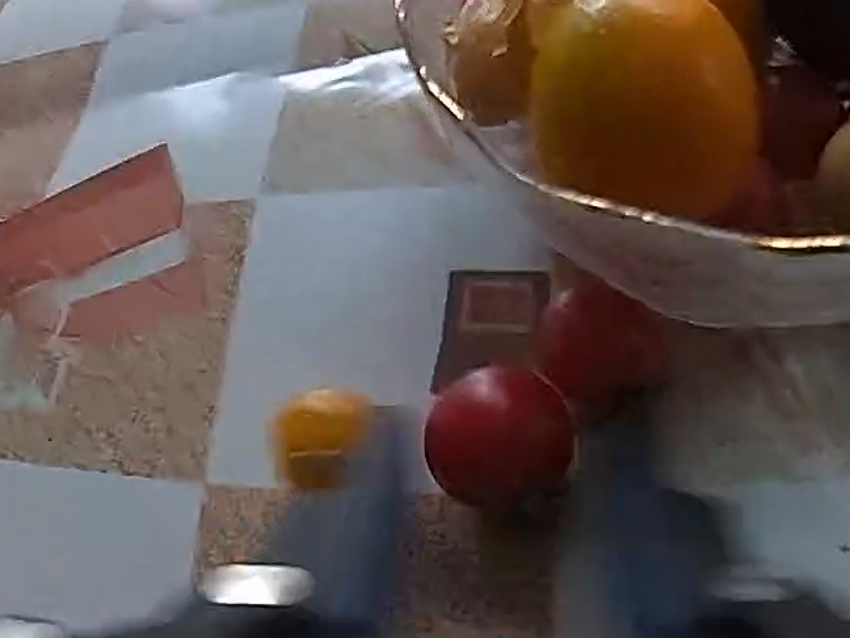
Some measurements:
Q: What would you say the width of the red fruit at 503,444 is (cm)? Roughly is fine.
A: 2 cm.
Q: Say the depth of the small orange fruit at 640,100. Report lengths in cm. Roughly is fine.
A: 11 cm.
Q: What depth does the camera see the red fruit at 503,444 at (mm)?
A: 117 mm.
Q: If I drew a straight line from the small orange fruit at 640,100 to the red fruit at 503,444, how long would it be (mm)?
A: 54 mm.
